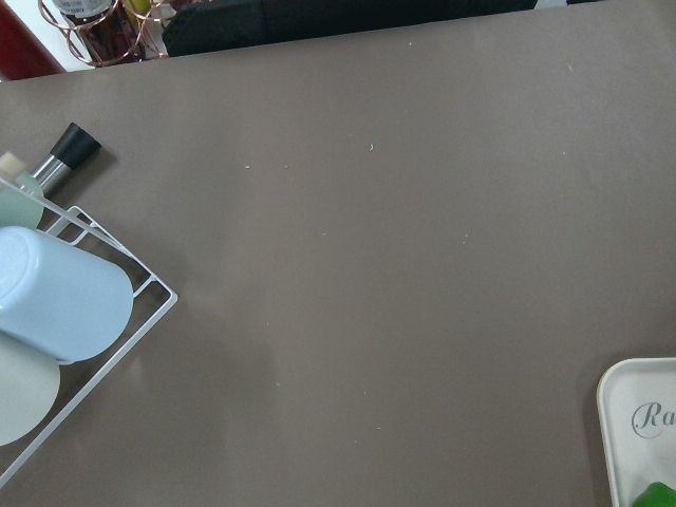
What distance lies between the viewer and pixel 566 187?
45.5 cm

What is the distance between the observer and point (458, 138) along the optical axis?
47.1 cm

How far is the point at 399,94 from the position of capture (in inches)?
19.12

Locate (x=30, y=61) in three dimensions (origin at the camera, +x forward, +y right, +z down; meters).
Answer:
(0.527, -0.333, -0.210)

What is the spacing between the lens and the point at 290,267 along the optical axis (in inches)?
17.36

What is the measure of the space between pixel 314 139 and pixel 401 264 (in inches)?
5.85

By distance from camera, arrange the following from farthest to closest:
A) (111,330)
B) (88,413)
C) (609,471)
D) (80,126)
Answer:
(80,126), (88,413), (609,471), (111,330)

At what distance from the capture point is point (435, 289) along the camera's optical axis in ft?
1.418

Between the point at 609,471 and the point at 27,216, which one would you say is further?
the point at 609,471

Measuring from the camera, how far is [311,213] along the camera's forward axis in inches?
17.89

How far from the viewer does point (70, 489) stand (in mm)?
396

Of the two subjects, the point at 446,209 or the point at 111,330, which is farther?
the point at 446,209

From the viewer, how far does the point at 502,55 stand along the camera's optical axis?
1.622ft

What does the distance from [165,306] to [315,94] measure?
0.249 m

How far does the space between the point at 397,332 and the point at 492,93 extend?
0.834 ft

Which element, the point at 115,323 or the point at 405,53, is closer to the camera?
the point at 115,323

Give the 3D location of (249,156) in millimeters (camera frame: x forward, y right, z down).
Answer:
(472, -85, -96)

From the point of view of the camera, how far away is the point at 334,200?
45.7cm

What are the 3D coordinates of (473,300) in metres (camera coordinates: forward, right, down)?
(0.429, 0.118, 0.039)

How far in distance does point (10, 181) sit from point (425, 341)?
320 mm

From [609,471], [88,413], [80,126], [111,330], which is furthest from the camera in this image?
[80,126]

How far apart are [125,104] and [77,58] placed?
0.474 feet

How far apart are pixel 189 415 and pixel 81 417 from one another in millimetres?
91
